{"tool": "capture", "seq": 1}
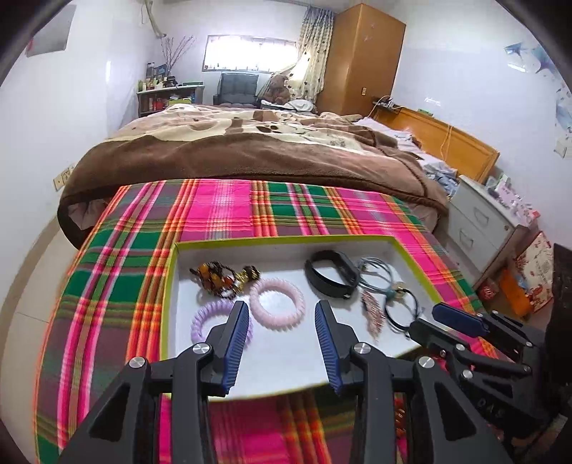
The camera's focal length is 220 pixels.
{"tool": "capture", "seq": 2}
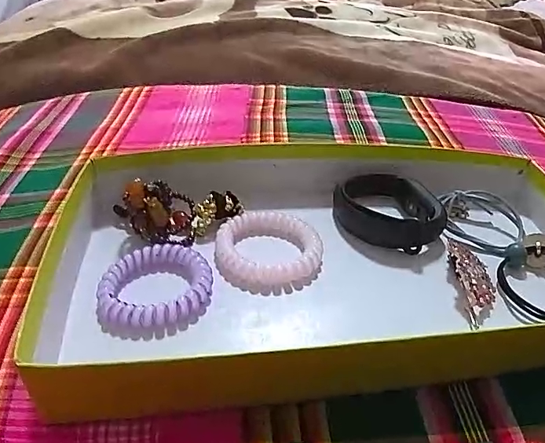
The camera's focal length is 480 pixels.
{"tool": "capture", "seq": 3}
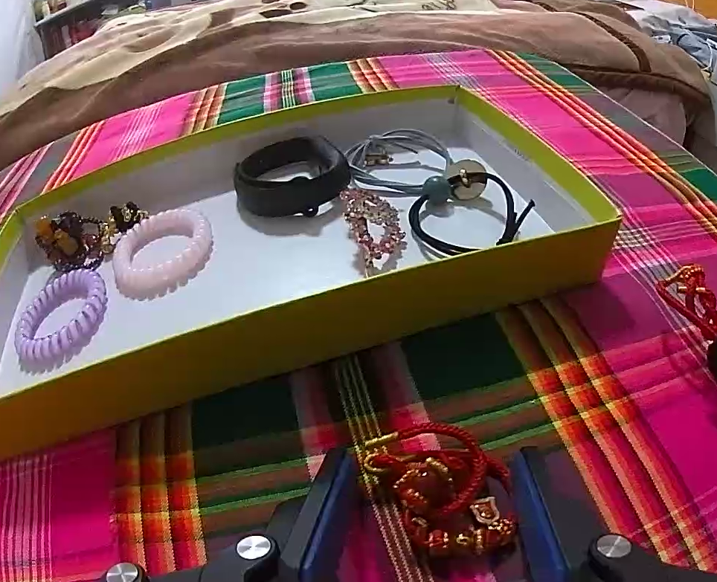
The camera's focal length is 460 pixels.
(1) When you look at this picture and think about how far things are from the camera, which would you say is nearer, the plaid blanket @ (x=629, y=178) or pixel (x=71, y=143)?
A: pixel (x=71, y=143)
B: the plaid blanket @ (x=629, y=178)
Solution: B
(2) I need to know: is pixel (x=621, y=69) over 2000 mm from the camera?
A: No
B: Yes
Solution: A
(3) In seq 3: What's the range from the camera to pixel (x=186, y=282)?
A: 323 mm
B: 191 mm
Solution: B
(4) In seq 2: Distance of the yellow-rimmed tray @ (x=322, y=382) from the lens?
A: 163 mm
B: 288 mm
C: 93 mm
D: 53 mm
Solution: A
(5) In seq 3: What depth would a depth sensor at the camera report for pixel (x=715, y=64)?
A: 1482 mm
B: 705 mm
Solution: B
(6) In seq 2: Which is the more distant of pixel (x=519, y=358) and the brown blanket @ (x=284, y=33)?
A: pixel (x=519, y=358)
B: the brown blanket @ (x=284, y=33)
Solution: B
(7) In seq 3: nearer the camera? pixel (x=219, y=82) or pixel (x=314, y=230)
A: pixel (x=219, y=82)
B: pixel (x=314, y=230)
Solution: B
